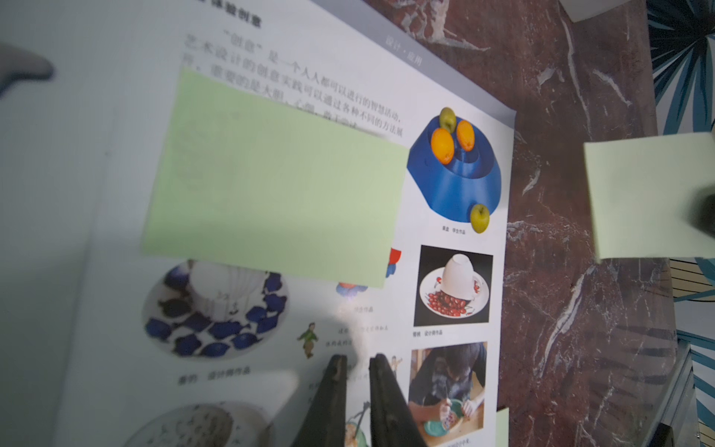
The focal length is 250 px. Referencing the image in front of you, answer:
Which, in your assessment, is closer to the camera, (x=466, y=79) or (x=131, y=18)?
(x=131, y=18)

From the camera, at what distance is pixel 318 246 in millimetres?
91

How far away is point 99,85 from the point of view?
64 mm

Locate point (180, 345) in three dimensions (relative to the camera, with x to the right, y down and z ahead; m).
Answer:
(-0.050, 0.033, 0.071)

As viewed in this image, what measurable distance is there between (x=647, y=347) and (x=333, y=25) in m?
0.480

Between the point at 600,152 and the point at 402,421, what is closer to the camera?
the point at 402,421

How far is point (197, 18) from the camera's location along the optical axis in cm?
7.6

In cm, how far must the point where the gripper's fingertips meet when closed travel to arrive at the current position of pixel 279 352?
3.0

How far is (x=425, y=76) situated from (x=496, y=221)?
0.301 ft

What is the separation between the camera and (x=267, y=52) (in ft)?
0.281

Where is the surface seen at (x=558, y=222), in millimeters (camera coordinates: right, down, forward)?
(163, 0, 202)

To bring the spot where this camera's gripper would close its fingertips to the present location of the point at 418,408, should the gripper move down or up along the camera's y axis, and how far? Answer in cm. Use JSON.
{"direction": "down", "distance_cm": 3.2}

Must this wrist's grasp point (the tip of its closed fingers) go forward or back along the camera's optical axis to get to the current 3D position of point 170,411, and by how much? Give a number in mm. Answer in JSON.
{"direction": "back", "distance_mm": 26}

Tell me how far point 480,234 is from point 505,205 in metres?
0.034

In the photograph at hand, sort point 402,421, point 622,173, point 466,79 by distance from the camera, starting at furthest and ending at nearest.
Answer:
point 466,79
point 622,173
point 402,421

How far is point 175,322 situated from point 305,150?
0.063 metres

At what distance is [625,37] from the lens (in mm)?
317

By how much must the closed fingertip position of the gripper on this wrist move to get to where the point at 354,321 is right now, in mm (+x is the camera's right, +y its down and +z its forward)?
(-1, -13, 6)

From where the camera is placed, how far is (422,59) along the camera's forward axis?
0.129m

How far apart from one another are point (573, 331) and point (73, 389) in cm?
29.3

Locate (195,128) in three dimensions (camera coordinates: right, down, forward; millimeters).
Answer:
(-47, -26, 73)

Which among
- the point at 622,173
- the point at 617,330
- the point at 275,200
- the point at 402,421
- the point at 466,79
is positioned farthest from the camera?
the point at 617,330

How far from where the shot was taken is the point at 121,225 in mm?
65

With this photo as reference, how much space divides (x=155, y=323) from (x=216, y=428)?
35mm

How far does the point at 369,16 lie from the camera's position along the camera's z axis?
11.3 cm

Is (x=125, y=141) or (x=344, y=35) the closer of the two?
(x=125, y=141)

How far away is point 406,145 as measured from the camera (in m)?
0.119
